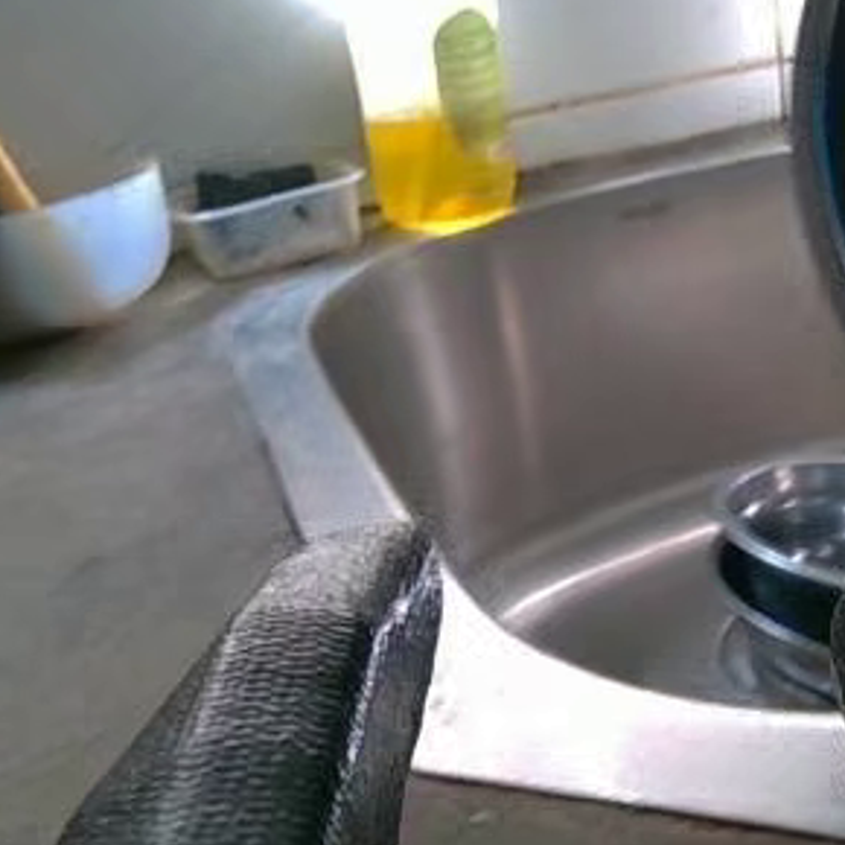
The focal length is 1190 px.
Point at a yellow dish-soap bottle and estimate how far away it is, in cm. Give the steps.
Location: (423, 27)
Endpoints: (351, 32), (493, 15)
Size in the image = √((493 − 351)² + (32 − 15)²) = 143 px
Real size ≈ 6.8 cm
Distance = focal length × real size / size in the image = 1190 × 6.8 / 143 = 56.6 cm
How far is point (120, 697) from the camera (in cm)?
23.9
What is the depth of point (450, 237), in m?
0.58
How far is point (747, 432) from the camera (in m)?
0.66
